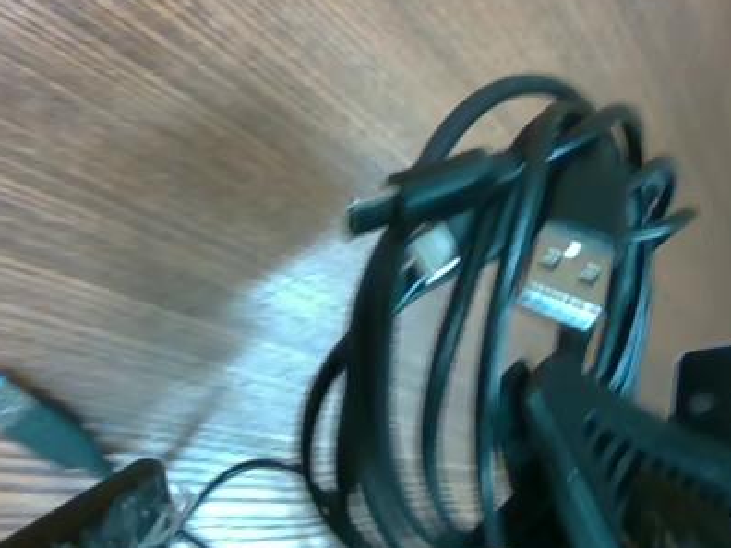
Q1. quick check: the spot at pixel (178, 15) or the spot at pixel (486, 71) closer to cam?
A1. the spot at pixel (178, 15)

Q2. quick check: the spot at pixel (432, 13) or the spot at pixel (530, 26) closer to cam?
A2. the spot at pixel (432, 13)

Q3. quick check: the spot at pixel (671, 351) or the spot at pixel (451, 104) closer to cam?
A3. the spot at pixel (451, 104)

Q4. How far into the scene is the spot at pixel (515, 19), counting from the camera? [m]
A4. 0.270 m

